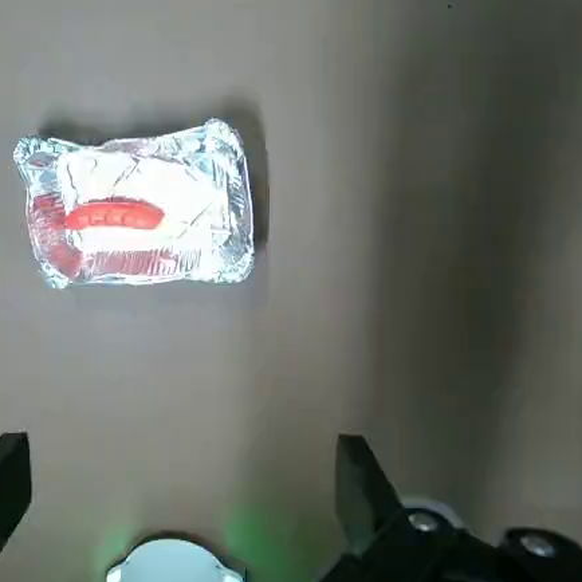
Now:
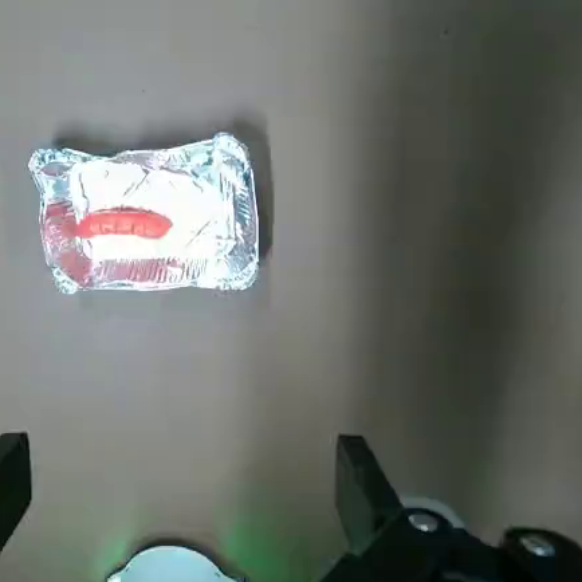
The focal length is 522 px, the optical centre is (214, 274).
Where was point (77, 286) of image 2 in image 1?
[67, 280]
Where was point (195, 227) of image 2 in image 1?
[188, 217]
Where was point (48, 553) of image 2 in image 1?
[48, 548]
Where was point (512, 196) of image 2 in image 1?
[518, 180]
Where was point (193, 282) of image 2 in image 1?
[187, 274]
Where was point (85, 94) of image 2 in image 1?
[70, 81]
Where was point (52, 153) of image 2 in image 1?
[37, 143]
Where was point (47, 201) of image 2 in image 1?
[34, 193]
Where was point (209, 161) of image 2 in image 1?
[201, 149]
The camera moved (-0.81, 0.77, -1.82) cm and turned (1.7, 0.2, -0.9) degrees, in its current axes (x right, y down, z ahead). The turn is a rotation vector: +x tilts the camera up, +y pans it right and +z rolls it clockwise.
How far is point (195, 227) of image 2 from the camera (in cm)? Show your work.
In image 1: (188, 217)
Lens distortion: small
Without the rotation = (188, 217) rotated by (-1.7, -0.2, 0.9) degrees = (187, 232)
Parallax in x = 187 − 195 = -8 px, too small to triangulate
Estimated depth ≈ 55.9 cm
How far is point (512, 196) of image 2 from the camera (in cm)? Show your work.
In image 1: (518, 180)
Lens distortion: small
Without the rotation = (518, 180) rotated by (-1.7, -0.2, 0.9) degrees = (515, 201)
Parallax in y = 201 − 196 = 5 px, too small to triangulate
Estimated depth ≈ 53.9 cm
